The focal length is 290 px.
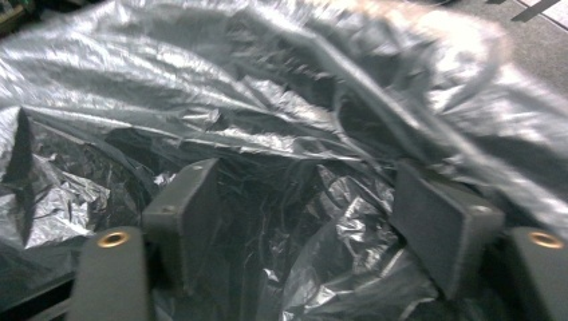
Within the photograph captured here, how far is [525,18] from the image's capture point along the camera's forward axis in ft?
3.967

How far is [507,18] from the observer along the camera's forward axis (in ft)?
4.009

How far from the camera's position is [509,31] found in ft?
3.909

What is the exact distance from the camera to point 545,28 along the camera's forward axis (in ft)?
3.849
